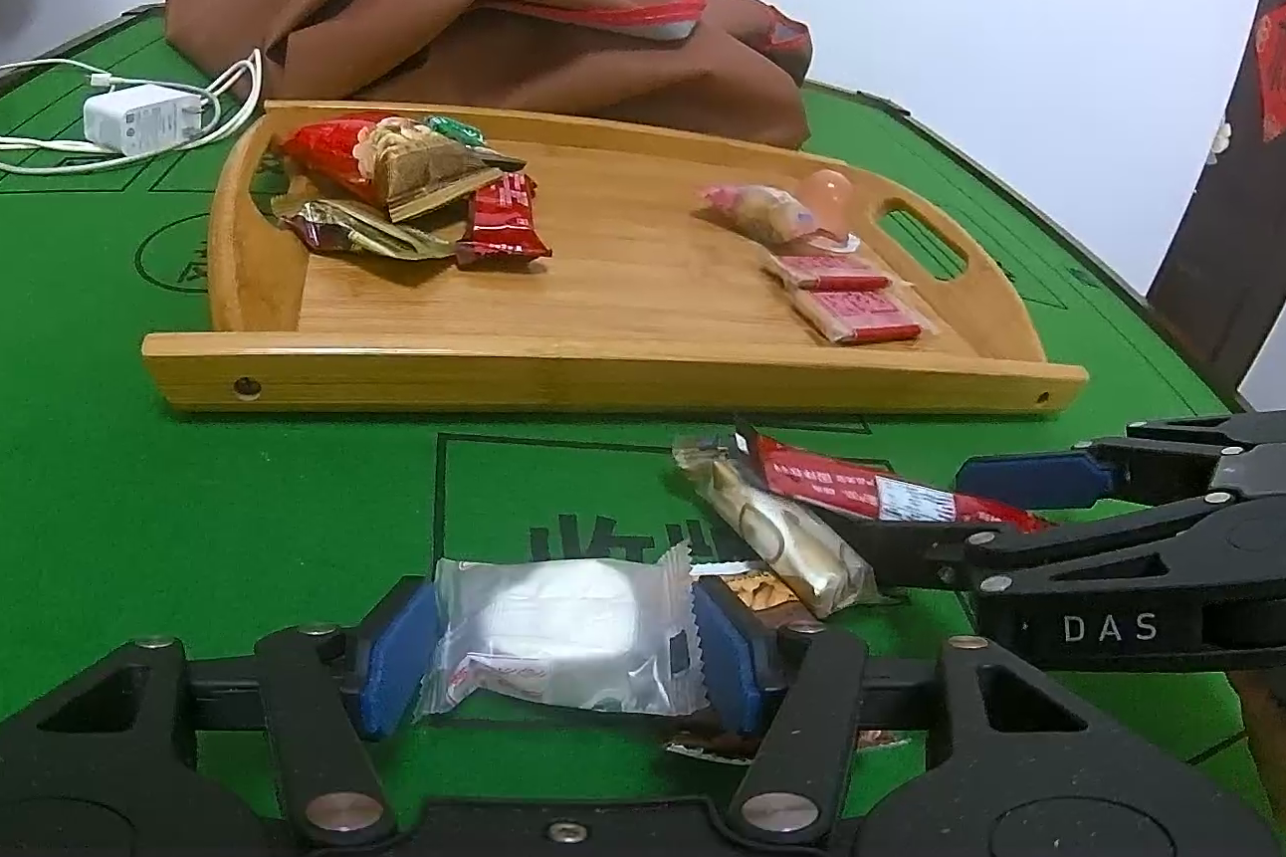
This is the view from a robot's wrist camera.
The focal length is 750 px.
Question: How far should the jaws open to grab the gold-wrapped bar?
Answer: 0.018 metres

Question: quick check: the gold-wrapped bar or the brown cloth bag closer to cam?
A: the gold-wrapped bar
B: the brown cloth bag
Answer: A: the gold-wrapped bar

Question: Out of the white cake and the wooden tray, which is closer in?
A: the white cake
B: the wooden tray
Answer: A: the white cake

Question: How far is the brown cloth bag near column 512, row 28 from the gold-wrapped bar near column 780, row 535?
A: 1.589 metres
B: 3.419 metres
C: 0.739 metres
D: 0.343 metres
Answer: D: 0.343 metres

